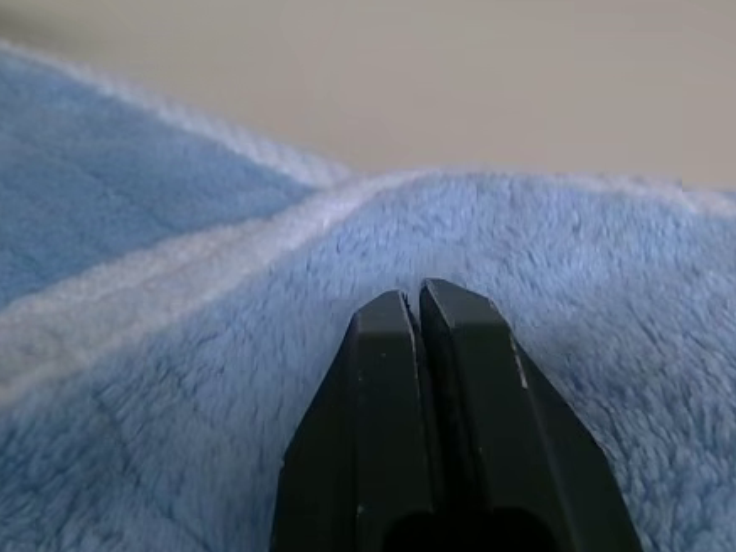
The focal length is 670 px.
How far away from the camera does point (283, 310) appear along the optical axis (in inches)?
4.01

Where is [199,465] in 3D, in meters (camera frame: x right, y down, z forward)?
(-0.020, 0.023, 0.081)

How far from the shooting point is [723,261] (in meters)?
0.106

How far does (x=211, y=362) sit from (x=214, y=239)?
3.2 centimetres

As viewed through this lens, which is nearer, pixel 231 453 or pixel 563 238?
pixel 231 453

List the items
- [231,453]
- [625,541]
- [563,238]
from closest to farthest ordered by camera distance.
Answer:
[625,541] → [231,453] → [563,238]

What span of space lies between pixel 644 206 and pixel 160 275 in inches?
3.28

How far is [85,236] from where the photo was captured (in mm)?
120

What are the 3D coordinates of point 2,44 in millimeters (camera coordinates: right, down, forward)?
(-97, -61, 172)

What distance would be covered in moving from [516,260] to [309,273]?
0.112 ft

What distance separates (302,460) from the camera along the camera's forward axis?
0.213ft

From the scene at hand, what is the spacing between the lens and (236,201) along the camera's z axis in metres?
0.128

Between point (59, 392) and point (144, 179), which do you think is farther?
point (144, 179)

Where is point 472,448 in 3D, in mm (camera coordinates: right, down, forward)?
(10, 16, 64)

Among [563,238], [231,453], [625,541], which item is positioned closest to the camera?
[625,541]

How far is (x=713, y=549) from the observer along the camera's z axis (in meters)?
0.075

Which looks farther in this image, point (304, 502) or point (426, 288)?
point (426, 288)

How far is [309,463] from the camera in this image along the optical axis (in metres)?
0.065

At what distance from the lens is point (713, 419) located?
0.085 meters

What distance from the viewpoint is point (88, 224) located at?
123 mm

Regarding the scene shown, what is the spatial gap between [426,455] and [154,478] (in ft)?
0.117
